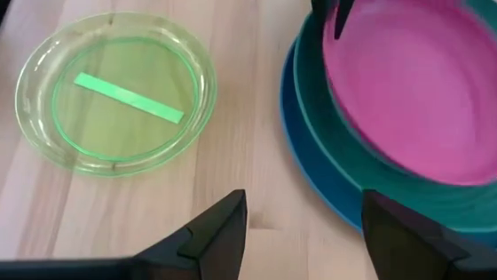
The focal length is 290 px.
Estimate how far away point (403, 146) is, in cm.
21.9
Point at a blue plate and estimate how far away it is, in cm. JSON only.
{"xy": [311, 183], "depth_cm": 22.8}
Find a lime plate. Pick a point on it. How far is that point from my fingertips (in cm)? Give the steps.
Where the fingertips would meet: pixel (305, 209), depth ≈ 10.9 cm
Lime plate: pixel (117, 93), depth ≈ 25.0 cm
Forward = object depth - fingertip depth = 25.0 - 10.9 = 14.1 cm
Right of the fingertips ≈ -15.0 cm
Down from the fingertips ≈ -7.7 cm
Straight-line distance = √(forward² + right² + down²) = √(14.1² + (-15.0)² + (-7.7)²) = 22.0 cm
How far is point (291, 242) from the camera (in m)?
0.228
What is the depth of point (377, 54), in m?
0.244
